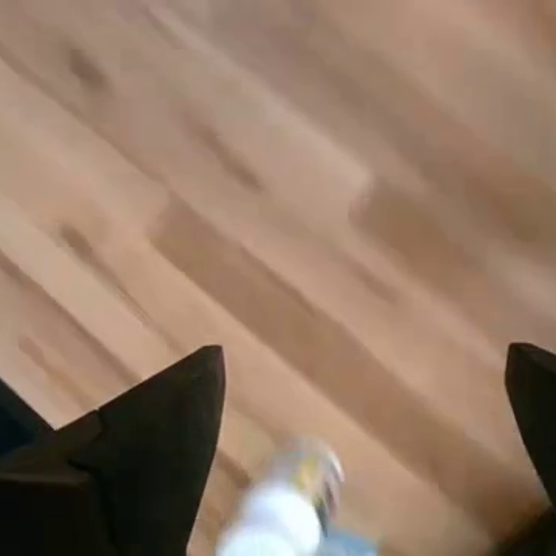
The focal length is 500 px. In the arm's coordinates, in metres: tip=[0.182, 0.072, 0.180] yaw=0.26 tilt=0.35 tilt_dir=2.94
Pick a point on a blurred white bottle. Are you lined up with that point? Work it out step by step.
Blurred white bottle: at (284, 518)
Spot straight below the gripper: (446, 249)
Offset right in the picture ~ -0.069 m
Offset up in the picture ~ -0.133 m
Picture right, in the arm's axes = (cos(yaw), sin(yaw)) = (cos(0.26), sin(0.26)) = (0.966, 0.257)
Picture up, in the arm's axes = (-sin(yaw), cos(yaw)) = (-0.257, 0.966)
Move = offset right * picture right + offset up * picture up = -0.069 * (0.966, 0.257) + (-0.133) * (-0.257, 0.966) = (-0.032, -0.146) m
Goal = tip + move = (0.182, 0.072) + (-0.032, -0.146) = (0.150, -0.074) m
Distance to move = sqrt((-0.032)**2 + (-0.146)**2) = 0.149 m
Lined up (within 0.02 m)? 0.149 >= 0.02, so no
